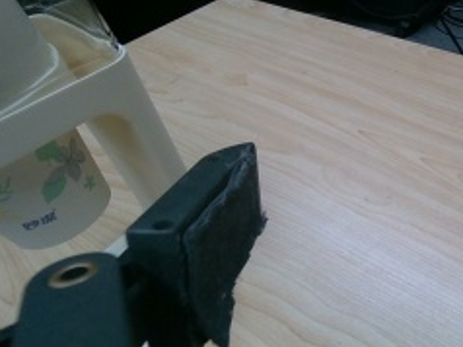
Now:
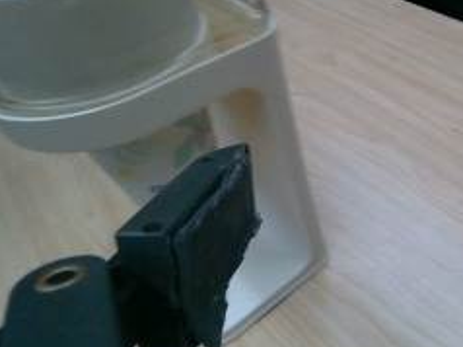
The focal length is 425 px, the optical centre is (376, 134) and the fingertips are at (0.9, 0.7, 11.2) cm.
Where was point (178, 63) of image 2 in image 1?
[29, 93]
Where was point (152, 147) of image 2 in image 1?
[14, 183]
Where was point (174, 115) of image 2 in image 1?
[27, 149]
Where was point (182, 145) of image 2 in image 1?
[50, 178]
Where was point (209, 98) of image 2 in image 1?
[65, 127]
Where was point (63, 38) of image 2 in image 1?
out of view
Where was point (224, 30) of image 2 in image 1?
[77, 58]
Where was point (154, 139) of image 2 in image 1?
[14, 175]
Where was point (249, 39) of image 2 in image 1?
[103, 66]
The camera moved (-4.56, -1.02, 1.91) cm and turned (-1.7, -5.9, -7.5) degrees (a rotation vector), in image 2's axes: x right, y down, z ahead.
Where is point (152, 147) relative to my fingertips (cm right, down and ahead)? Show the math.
Same point in image 1: (14, 183)
Lens distortion: small
Without the rotation = (14, 183) rotated by (1.7, 5.9, 7.5) degrees = (82, 126)
Shift in x = 82 - 152 = -70 px
Pixels from centre = 82 - 376 = -294 px
Depth = (focal length · move right - pixels from centre · move ahead) / shift = (425 · (-4.56) - (-294) · 1.91) / (-70) = (-1938 - (-561.54)) / (-70) = -1376.46 / (-70) = 19.7 cm
Right of the camera = (x - centre x) · depth / focal length = (152 - 376) · 19.7 / 425 = -10.4 cm
Down from the camera = (y - centre y) · depth / focal length = (147 - 134) · 19.7 / 425 = 0.6 cm
From the fingertips = (right, down, depth) - fingertips = (-10.4, 0.6, 19.7) - (0.9, 0.7, 11.2) = (-11.3, -0.1, 8.5) cm
If I closed now, would that point be between the fingertips? no
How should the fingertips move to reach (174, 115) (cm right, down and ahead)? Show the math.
Same point in image 1: (27, 149)
Lens distortion: small
Without the rotation = (27, 149) rotated by (1.7, 5.9, 7.5) degrees = (96, 96)
Shift in x = 96 - 174 = -78 px
Pixels from centre = 96 - 376 = -280 px
Depth = (focal length · move right - pixels from centre · move ahead) / shift = (425 · (-4.56) - (-280) · 1.91) / (-78) = (-1938 - (-534.8)) / (-78) = -1403.2 / (-78) = 18.0 cm
Right of the camera = (x - centre x) · depth / focal length = (174 - 376) · 18.0 / 425 = -8.6 cm
Down from the camera = (y - centre y) · depth / focal length = (115 - 134) · 18.0 / 425 = -0.8 cm
From the fingertips = (right, down, depth) - fingertips = (-8.6, -0.8, 18.0) - (0.9, 0.7, 11.2) = (-9.5, -1.5, 6.8) cm
If I closed now, would that point be between the fingertips? no
